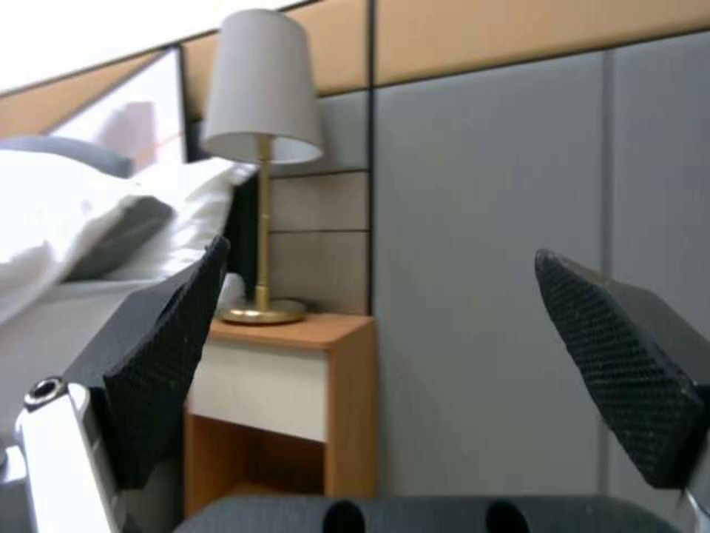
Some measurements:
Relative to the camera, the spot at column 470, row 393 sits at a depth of thirty-six inches.
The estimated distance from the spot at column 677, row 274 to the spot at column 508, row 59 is twenty inches.
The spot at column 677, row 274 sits twenty-nine inches from the camera.
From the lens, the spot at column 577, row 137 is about thirty-two inches away.
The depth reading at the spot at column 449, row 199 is thirty-six inches.
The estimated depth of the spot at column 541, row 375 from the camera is thirty-three inches.
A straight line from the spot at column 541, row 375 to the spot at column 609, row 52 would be twenty-two inches long.
